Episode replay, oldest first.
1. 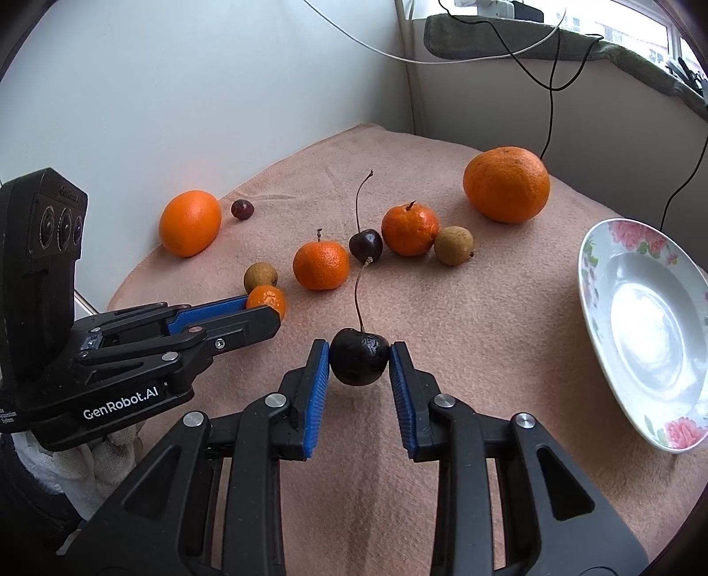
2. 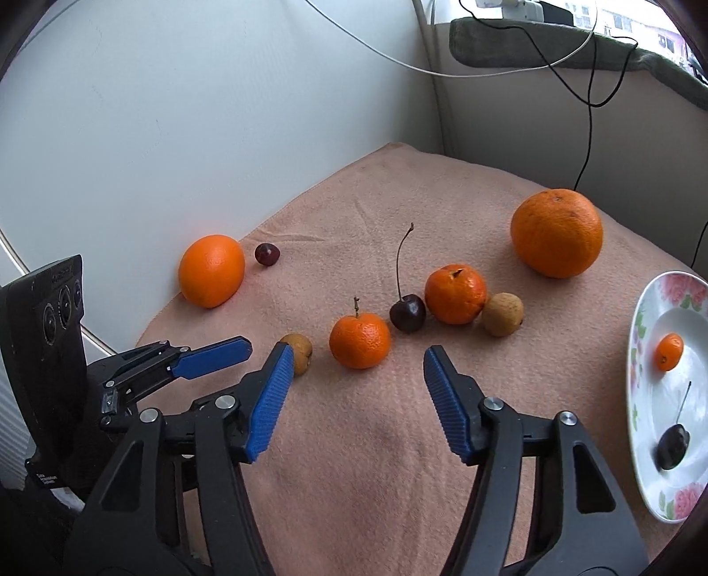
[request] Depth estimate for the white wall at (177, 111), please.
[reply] ~0.180 m
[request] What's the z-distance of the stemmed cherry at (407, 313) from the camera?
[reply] ~0.168 m
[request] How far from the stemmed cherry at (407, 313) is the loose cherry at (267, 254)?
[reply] ~0.152 m
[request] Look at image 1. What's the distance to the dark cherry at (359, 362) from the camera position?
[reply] ~0.112 m
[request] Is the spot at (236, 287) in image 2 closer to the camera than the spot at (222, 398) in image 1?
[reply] Nope
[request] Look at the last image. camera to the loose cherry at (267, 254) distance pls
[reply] ~0.253 m
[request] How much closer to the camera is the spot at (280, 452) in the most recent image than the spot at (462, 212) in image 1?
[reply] 0.075 m
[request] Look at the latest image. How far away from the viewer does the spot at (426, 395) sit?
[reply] ~0.145 m
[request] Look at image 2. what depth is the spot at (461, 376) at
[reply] ~0.088 m
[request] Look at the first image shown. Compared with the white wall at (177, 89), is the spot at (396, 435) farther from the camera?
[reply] Nope
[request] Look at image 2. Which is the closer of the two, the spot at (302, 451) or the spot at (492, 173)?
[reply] The spot at (302, 451)
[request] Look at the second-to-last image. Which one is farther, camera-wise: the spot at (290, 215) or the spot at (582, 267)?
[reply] The spot at (290, 215)
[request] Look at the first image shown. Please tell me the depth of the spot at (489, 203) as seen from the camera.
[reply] ~0.182 m
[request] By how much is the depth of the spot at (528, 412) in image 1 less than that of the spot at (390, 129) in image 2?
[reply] 0.259 m
